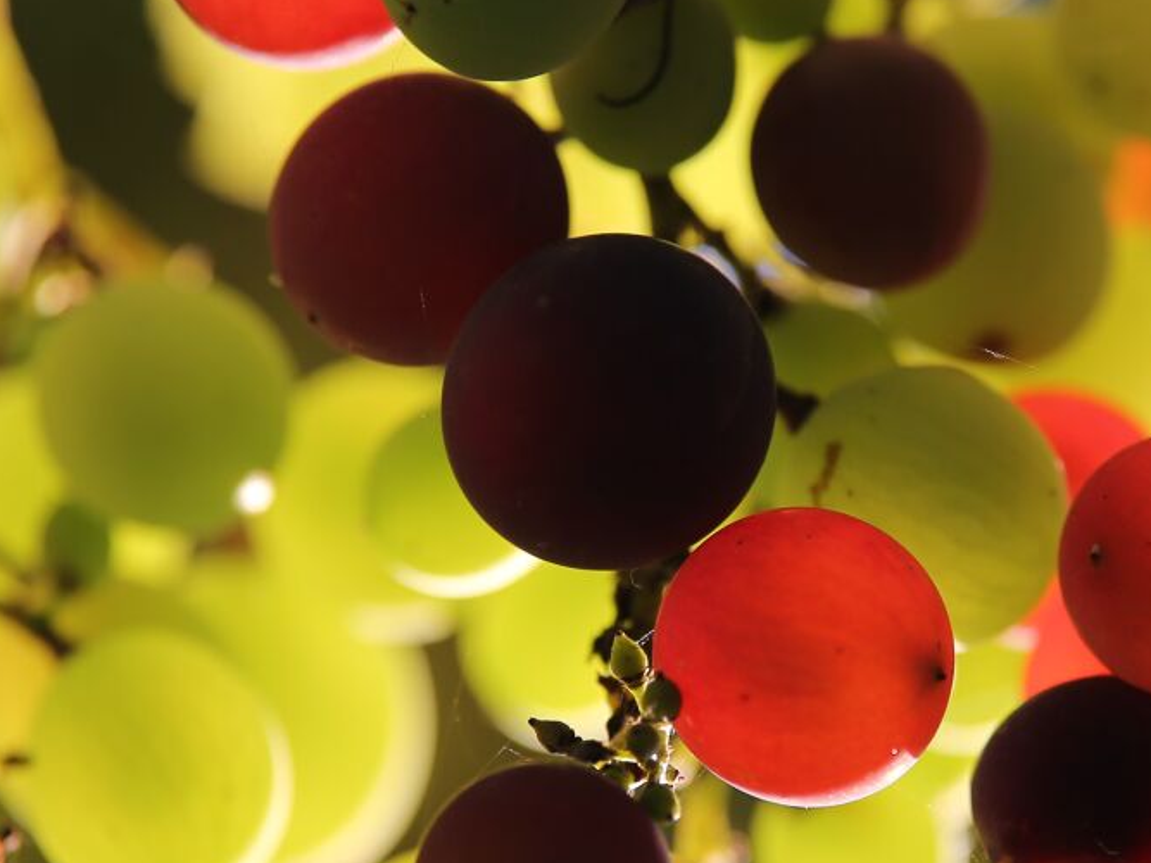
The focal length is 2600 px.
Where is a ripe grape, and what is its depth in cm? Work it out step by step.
Pixel: (591, 394)
Endpoints: (494, 527), (722, 275)
Size in the image = sqrt((722 - 494)^2 + (527 - 275)^2) = 340 px
Actual size ≈ 1.5 cm
Distance from the camera = focal length * actual size / size in the image = 2600 * 1.5 / 340 = 11.5 cm
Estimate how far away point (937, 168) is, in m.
0.136
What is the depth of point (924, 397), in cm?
13.6
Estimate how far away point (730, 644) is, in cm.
12.2
